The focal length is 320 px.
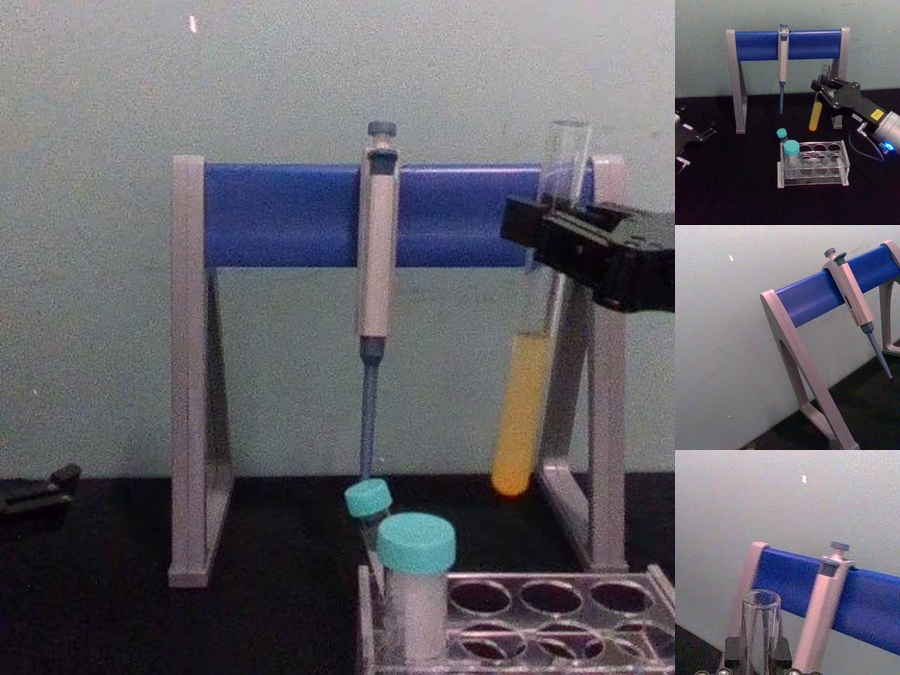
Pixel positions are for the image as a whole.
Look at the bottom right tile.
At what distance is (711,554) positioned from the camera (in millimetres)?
660

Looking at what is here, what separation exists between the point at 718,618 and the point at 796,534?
27.9 centimetres

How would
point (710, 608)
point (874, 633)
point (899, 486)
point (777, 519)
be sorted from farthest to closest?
1. point (710, 608)
2. point (777, 519)
3. point (899, 486)
4. point (874, 633)

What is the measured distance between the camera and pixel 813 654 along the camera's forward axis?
0.33 m

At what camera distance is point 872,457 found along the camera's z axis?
0.42 meters

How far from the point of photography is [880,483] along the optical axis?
421 millimetres

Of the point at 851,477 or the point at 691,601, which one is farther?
the point at 691,601

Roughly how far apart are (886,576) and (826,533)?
0.556 ft

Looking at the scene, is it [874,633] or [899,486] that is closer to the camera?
[874,633]

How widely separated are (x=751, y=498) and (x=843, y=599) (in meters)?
0.29

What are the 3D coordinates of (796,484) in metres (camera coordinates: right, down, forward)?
(0.014, -0.122, 0.498)

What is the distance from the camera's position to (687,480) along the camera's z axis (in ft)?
2.20

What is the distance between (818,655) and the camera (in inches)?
13.04

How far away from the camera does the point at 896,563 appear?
425 millimetres

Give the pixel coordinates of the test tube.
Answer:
(761, 630)

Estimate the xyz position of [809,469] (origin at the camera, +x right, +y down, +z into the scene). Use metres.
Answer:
(0.032, -0.141, 0.480)

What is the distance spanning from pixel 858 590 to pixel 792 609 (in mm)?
82

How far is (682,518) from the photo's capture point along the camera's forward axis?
27.79 inches
